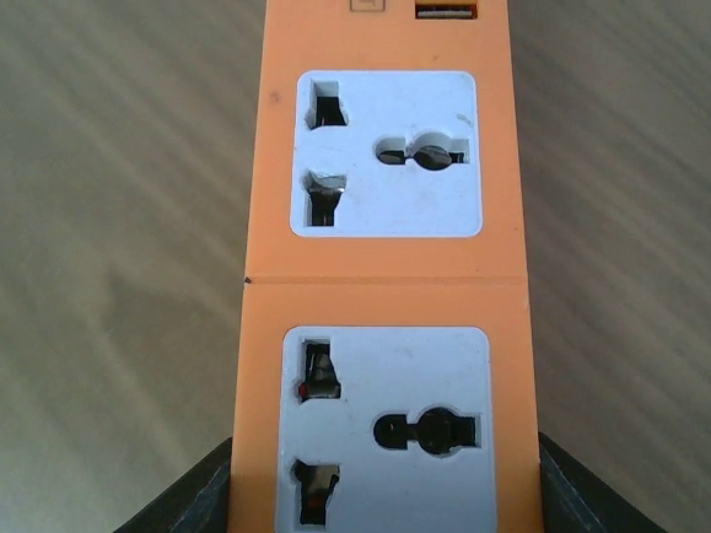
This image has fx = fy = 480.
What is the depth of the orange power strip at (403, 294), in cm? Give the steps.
Real span ≈ 4.9 cm
Edges: (243, 294), (528, 294)
Apparent span = 528 - 243 = 285 px
Depth = focal length × real span / apparent span = 480 × 4.9 / 285 = 8.3 cm
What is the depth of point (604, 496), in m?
0.071
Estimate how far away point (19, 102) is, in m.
0.131
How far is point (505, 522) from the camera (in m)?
0.074
